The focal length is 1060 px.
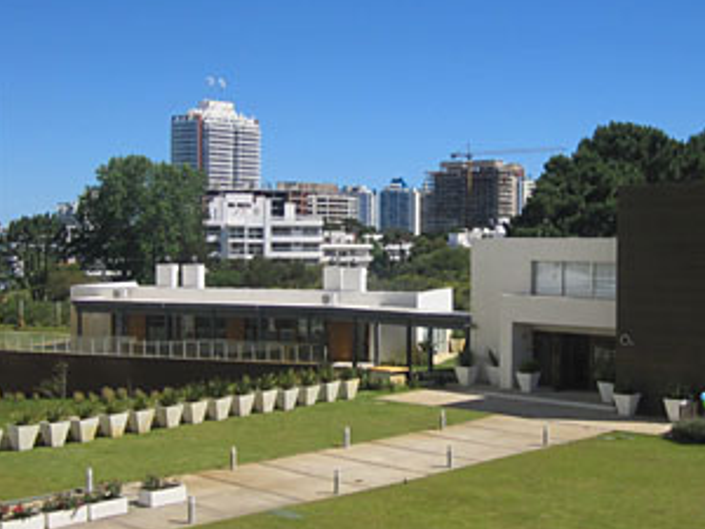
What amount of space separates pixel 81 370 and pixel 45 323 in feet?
91.6

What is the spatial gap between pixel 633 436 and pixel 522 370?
9.40m

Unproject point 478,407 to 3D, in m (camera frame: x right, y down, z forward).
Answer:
(4.19, 4.77, 35.23)

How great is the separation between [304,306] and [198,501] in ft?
82.9

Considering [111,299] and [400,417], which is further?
[111,299]

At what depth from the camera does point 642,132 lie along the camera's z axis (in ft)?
252

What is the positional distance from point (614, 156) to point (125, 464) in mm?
57756

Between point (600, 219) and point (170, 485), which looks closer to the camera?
point (170, 485)

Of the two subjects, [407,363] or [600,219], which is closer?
[407,363]

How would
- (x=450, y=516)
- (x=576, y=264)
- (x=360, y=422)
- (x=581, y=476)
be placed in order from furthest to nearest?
(x=576, y=264), (x=360, y=422), (x=581, y=476), (x=450, y=516)

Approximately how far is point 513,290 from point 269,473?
59.5 ft

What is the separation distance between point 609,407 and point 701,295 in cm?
513

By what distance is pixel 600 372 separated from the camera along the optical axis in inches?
1478

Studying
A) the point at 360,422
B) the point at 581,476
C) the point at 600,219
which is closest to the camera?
the point at 581,476

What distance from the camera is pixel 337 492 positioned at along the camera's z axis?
22.6m

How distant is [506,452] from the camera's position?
2759cm

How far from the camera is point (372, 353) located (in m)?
46.7

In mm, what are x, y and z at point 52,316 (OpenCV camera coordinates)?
(-21062, 3639, 75258)

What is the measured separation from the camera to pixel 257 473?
24821 millimetres

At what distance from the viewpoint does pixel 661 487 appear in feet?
76.6

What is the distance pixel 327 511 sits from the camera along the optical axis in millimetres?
20976

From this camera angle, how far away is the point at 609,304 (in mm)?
36290

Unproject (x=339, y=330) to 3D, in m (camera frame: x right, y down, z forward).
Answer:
(-0.56, 2.93, 47.25)
